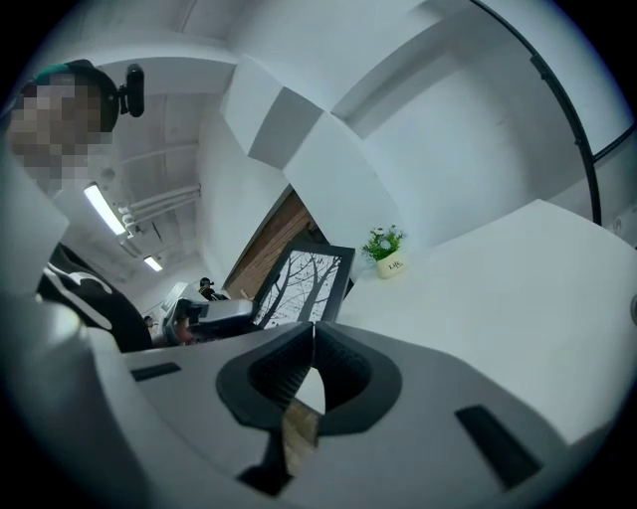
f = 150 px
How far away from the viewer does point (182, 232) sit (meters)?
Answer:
2.9 meters.
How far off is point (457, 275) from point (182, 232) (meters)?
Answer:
4.4 meters.
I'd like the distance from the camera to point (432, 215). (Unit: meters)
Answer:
0.6 meters.
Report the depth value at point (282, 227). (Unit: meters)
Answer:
1.3 meters.
